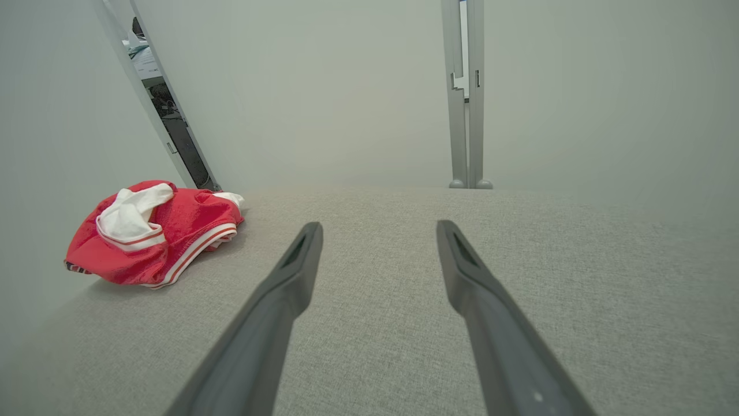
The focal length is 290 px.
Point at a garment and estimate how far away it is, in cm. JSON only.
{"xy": [147, 230], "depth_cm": 34.8}
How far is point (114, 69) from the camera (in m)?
0.725
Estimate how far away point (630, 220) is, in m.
0.301
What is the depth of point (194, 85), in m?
0.968
